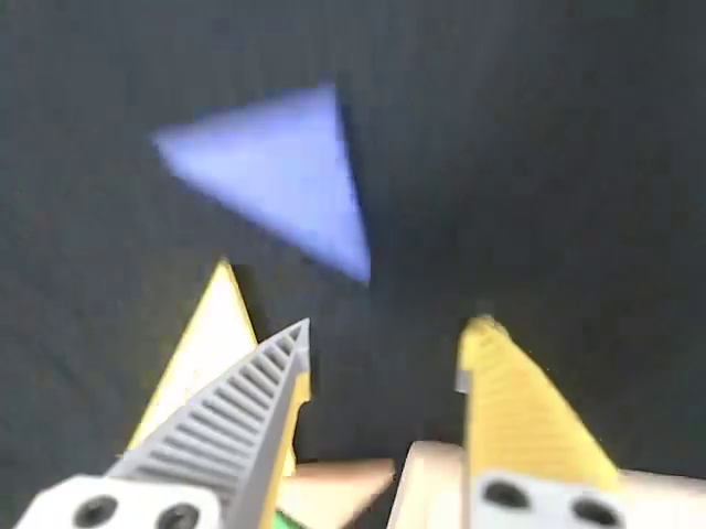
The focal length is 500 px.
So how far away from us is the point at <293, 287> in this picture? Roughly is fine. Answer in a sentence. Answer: It's 16 cm away.
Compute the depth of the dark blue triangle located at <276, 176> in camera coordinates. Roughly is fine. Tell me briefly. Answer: About 15 cm from the camera.
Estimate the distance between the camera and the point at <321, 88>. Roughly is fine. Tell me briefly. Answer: 14 cm from the camera.
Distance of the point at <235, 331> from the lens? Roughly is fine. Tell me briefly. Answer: Looks like 16 cm.
